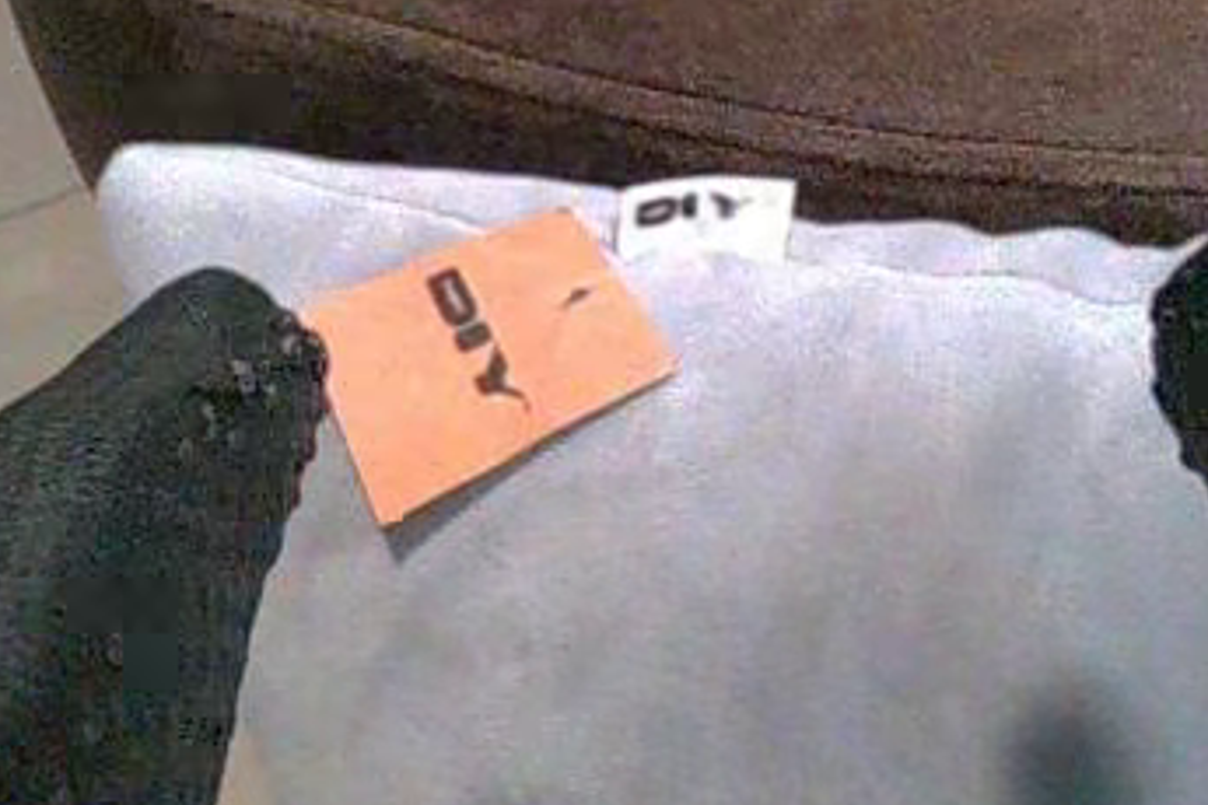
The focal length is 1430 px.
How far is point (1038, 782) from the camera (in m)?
0.189
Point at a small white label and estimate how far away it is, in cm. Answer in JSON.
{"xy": [684, 215], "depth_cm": 24.0}
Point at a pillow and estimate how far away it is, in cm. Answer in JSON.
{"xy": [824, 722], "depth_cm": 19.6}
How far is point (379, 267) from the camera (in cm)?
24.5
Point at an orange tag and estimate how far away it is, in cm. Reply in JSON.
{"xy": [505, 337], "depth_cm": 23.0}
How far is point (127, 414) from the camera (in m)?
0.080
